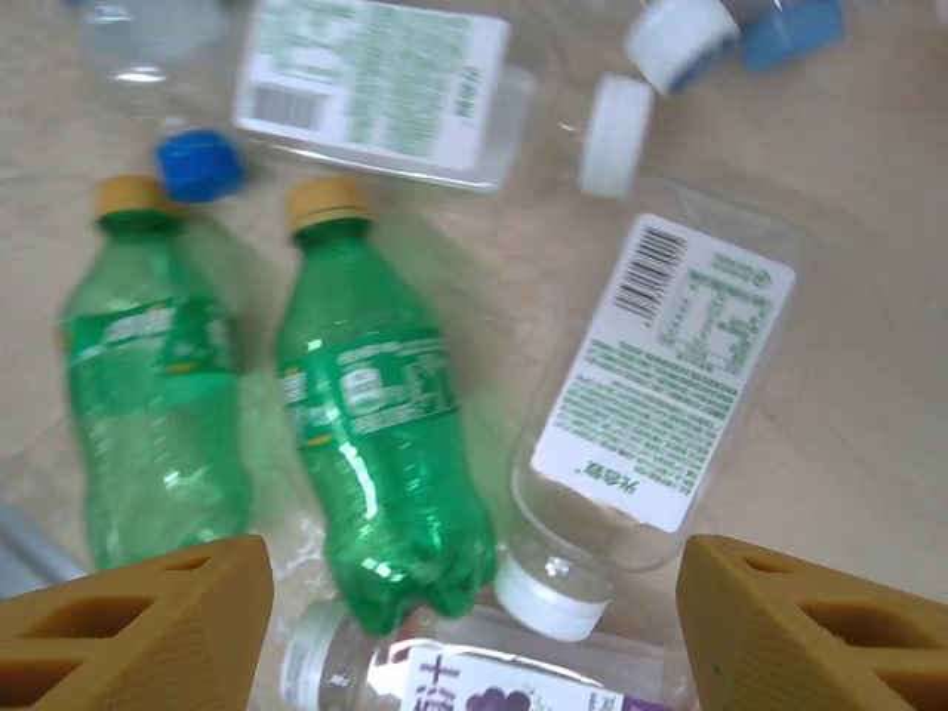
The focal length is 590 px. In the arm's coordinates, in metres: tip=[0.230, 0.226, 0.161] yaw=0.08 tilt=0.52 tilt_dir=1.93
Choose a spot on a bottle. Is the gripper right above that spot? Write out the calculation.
Bottle: at (142, 325)
Spot straight below the gripper: (525, 461)
Gap right in the image ≈ -0.142 m
Gap up in the image ≈ 0.048 m
Image right, in the arm's axes = (cos(yaw), sin(yaw)) = (cos(0.08), sin(0.08)) = (0.997, 0.080)
Image up, in the arm's axes = (-sin(yaw), cos(yaw)) = (-0.080, 0.997)
Move = gap right · image right + gap up · image up = -0.142 · (0.997, 0.080) + 0.048 · (-0.080, 0.997) = (-0.145, 0.036) m
Goal = tip + move = (0.230, 0.226) + (-0.145, 0.036) = (0.085, 0.262) m
Distance to move = √((-0.145)² + 0.036²) = 0.149 m
Lined up (within 0.02 m)? 0.149 ≥ 0.02, so no
